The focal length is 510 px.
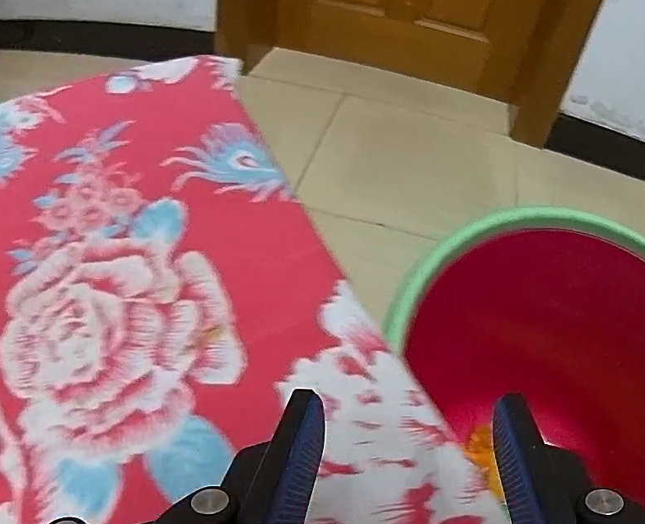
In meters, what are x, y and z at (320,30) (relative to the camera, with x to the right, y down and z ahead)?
(-0.029, -0.718, 1.473)

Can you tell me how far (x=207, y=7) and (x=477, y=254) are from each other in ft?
4.33

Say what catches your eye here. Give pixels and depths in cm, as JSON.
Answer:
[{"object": "red flowered cloth", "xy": [54, 303], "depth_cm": 21.6}]

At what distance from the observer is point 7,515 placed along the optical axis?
0.15 meters

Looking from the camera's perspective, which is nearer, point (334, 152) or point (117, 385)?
point (117, 385)

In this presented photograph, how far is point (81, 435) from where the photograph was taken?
176mm

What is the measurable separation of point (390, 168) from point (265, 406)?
3.466ft

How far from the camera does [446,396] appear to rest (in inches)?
16.88

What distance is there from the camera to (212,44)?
1392mm

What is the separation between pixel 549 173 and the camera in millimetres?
1246

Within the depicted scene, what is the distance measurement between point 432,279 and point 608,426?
25.3cm

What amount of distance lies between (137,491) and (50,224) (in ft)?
0.50

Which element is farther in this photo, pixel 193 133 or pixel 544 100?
pixel 544 100

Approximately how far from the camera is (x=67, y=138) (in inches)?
11.77

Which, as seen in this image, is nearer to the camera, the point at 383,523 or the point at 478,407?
the point at 383,523

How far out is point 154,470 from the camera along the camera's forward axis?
17.1 cm

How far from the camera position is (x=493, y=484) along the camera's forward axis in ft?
1.28

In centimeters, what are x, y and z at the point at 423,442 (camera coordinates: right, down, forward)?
(3.8, 7.0, 18.6)
